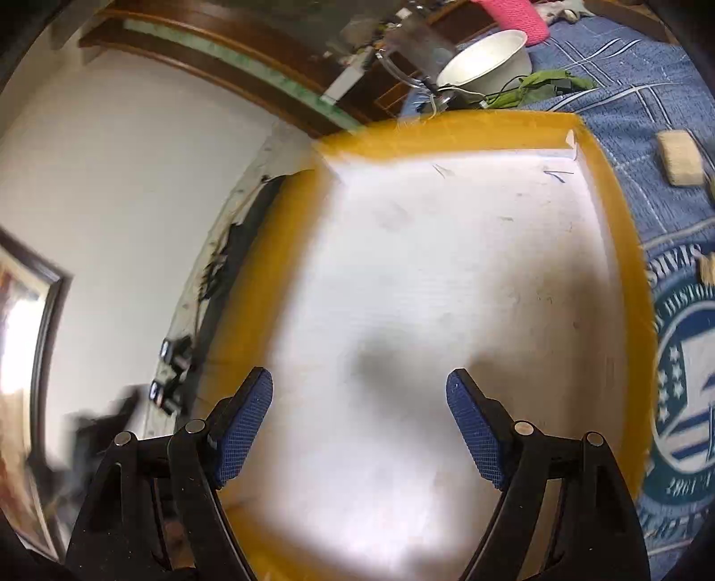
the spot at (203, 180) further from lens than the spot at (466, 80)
yes
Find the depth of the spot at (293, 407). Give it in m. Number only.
0.214
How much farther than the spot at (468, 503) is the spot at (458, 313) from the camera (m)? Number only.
0.050
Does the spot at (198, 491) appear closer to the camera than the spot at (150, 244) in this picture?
yes
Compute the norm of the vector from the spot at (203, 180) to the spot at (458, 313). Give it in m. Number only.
1.251
